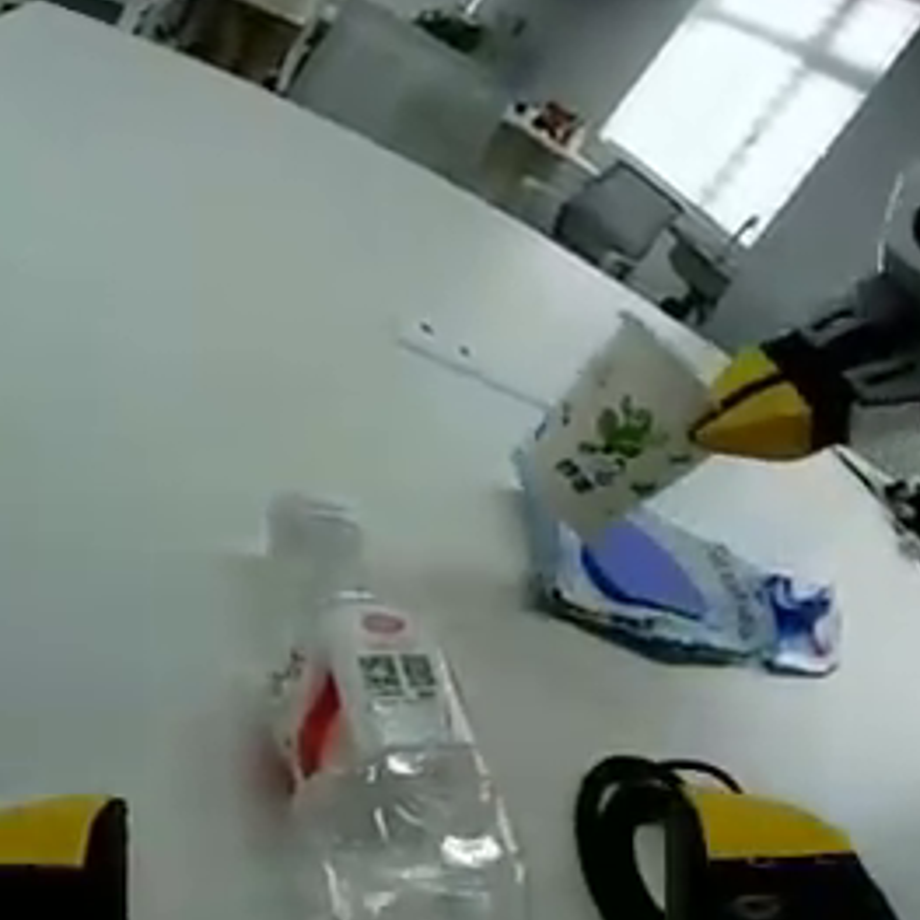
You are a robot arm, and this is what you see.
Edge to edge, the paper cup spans 5.8 cm.
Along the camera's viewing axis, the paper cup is 29.3 cm out.
